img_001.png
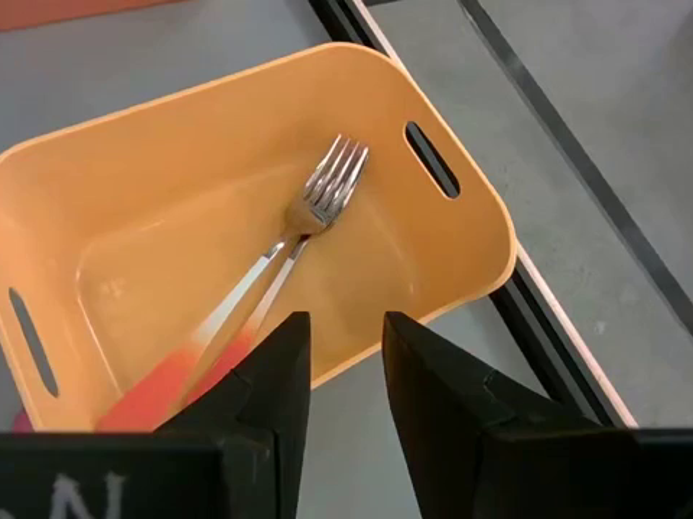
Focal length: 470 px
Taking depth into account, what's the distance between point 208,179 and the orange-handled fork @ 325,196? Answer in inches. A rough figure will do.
3 in.
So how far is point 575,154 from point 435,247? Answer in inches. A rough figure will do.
58 in.
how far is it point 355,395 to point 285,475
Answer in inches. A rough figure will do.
8 in.
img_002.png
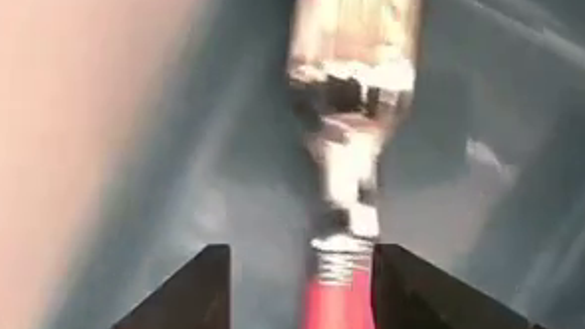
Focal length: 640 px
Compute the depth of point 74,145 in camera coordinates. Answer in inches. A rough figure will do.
8 in.
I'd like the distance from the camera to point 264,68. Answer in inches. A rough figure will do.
7 in.
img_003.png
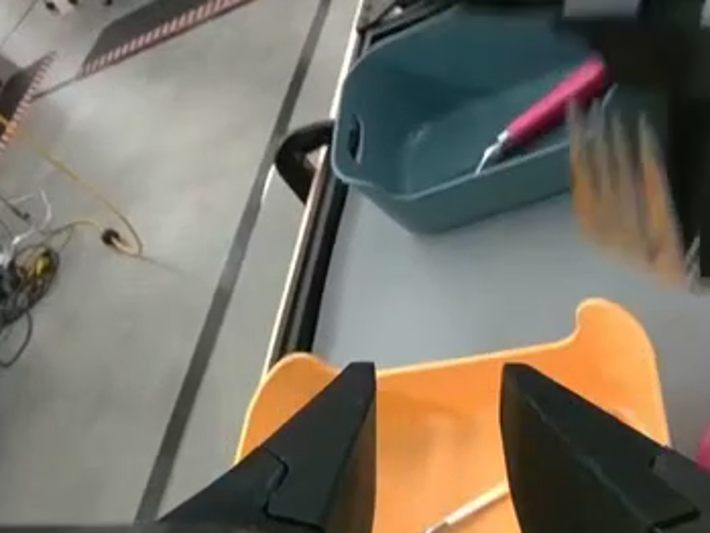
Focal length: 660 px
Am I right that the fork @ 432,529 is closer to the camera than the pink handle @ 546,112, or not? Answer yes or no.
Yes.
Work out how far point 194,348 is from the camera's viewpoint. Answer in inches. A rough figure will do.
75 in.
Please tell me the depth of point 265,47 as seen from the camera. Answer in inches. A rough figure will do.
111 in.
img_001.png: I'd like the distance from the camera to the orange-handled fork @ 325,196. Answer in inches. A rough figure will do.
11 in.
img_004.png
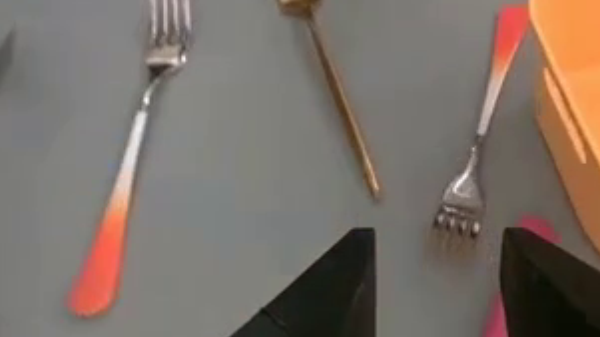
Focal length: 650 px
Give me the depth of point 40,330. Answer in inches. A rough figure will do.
12 in.
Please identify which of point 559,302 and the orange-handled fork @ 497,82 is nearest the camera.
Point 559,302.
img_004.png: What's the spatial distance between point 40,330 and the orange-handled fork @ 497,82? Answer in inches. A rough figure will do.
10 in.
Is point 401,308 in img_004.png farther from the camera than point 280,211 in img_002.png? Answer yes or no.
Yes.
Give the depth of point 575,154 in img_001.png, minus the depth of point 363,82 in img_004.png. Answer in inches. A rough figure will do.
46 in.
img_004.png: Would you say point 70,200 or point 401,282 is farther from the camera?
Point 70,200.
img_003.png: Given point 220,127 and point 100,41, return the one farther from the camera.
Point 100,41.
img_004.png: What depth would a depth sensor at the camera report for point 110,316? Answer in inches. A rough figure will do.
12 in.
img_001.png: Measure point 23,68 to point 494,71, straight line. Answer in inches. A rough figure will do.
61 in.
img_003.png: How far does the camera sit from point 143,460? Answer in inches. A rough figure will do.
69 in.
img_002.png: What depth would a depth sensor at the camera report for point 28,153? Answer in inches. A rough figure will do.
8 in.
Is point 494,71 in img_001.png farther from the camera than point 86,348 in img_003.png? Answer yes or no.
No.
